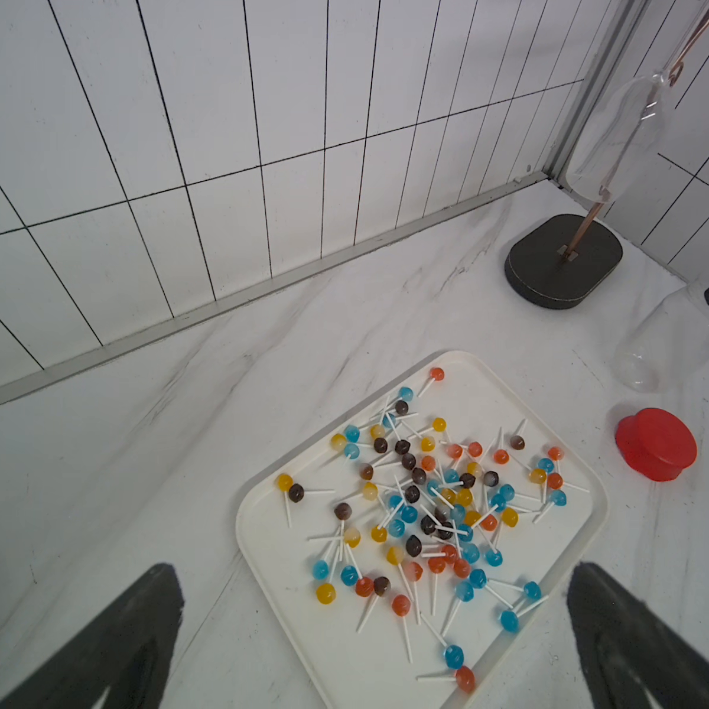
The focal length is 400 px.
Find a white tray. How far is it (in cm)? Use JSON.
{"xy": [360, 670], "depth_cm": 29.4}
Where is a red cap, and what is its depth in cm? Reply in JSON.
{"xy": [655, 441], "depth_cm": 40.5}
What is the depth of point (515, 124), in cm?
61.7
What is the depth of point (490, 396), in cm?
44.2
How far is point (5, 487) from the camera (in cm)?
33.3
